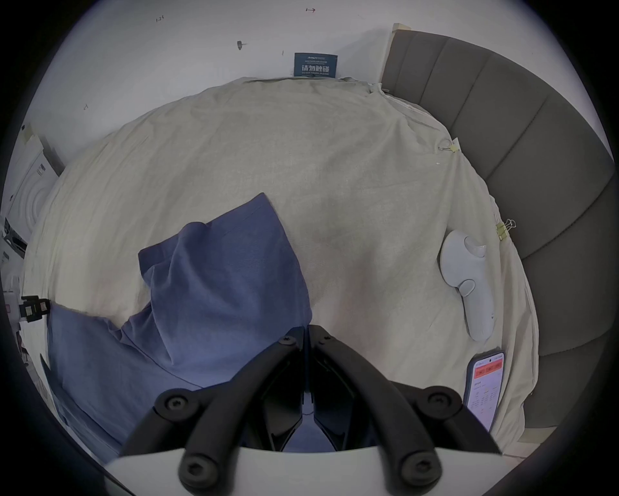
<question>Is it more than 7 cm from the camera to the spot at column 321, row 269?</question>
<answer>Yep.</answer>
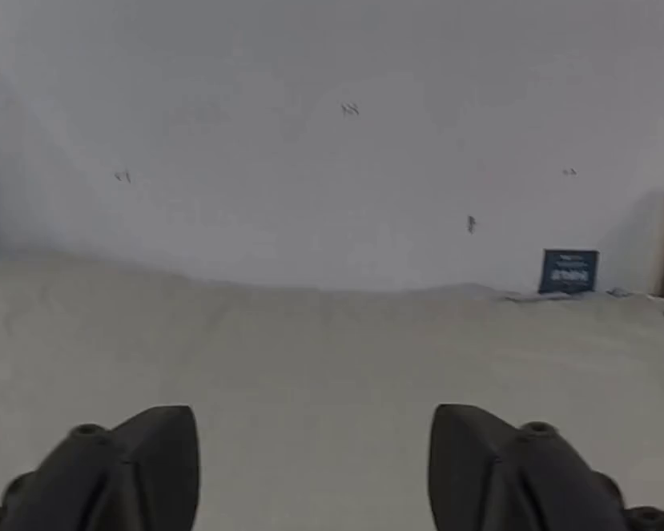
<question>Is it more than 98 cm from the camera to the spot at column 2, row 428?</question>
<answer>Nope.</answer>
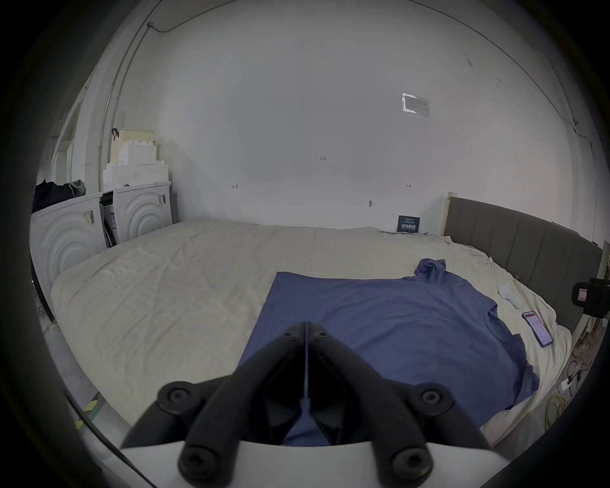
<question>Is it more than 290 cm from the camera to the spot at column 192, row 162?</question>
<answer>Nope.</answer>
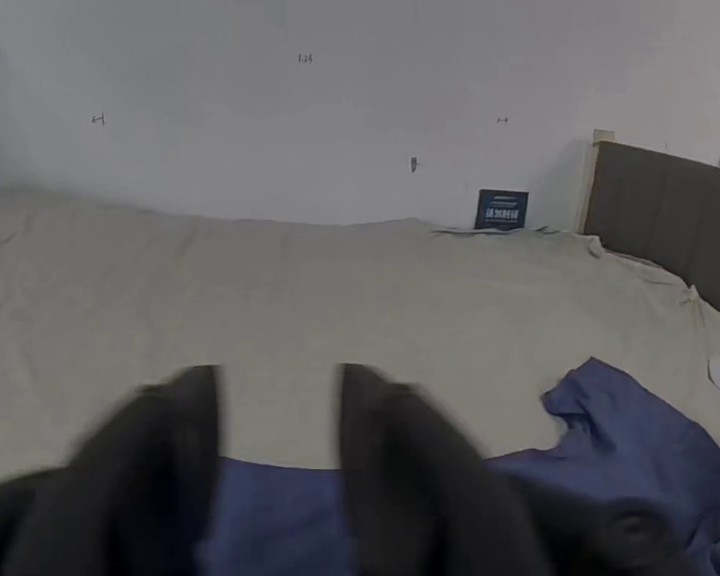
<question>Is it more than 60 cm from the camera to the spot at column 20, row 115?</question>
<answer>Yep.</answer>
